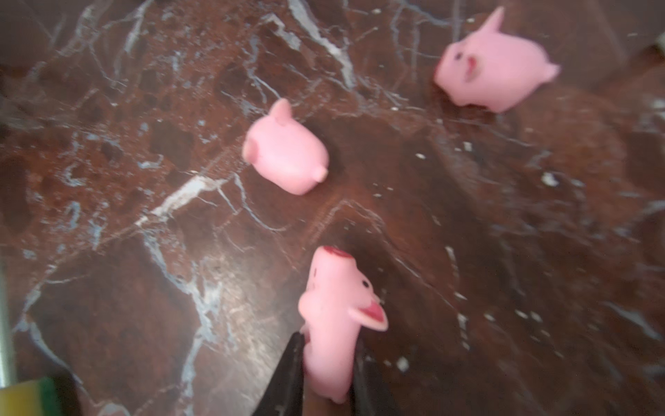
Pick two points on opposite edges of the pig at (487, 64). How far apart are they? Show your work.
Actual span ≈ 4.0 cm
Endpoints: (464, 38), (520, 100)
Span in pixels = √((520 - 464)² + (100 - 38)²) = 84 px
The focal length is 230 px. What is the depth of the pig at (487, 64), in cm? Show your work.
Distance from the camera = focal length · actual span / span in pixels = 230 · 4.0 / 84 = 11.0 cm
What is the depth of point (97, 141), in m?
0.150
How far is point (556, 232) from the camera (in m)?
0.115
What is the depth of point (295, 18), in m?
0.157
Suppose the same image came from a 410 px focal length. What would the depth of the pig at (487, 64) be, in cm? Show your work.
Distance from the camera = focal length · actual span / span in pixels = 410 · 4.0 / 84 = 19.5 cm
